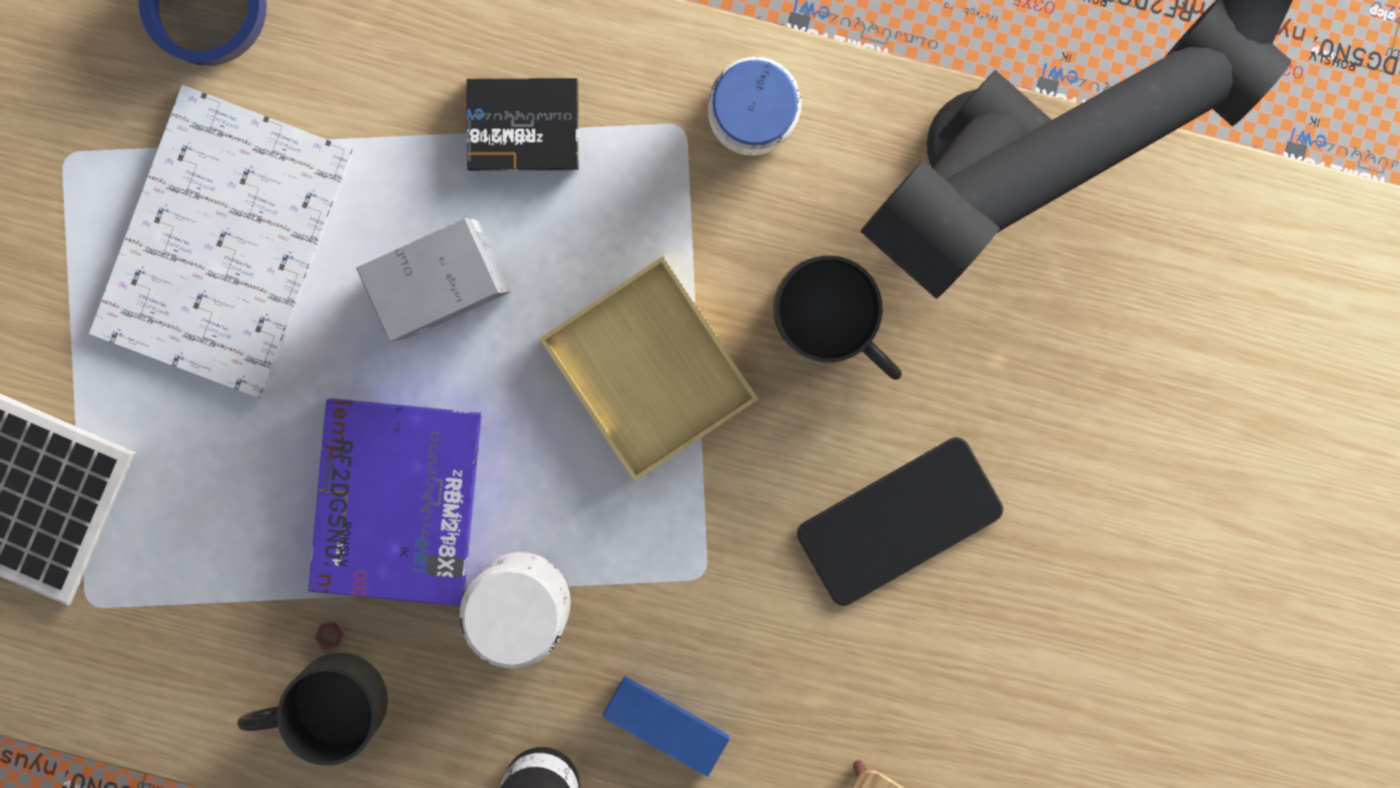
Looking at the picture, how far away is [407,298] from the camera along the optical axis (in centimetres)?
265.6

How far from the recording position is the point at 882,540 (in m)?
2.820

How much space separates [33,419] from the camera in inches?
110.65

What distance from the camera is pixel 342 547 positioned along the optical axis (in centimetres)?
279.2

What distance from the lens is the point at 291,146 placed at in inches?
110.52

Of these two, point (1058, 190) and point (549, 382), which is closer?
point (1058, 190)

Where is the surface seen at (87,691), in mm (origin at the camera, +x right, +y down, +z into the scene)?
(-481, 233, 2831)

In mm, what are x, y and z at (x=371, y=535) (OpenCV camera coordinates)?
(-254, 109, 2791)

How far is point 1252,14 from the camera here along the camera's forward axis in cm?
258.6

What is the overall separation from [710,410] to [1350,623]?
52.9 cm

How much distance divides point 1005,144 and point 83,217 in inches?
29.49

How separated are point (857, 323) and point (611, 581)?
0.279m

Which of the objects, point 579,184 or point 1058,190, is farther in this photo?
point 579,184

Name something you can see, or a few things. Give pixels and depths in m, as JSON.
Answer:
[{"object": "box", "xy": [433, 279], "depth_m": 2.656}]

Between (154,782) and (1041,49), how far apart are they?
1.105 meters

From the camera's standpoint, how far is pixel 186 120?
2807 millimetres

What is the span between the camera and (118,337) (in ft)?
9.225
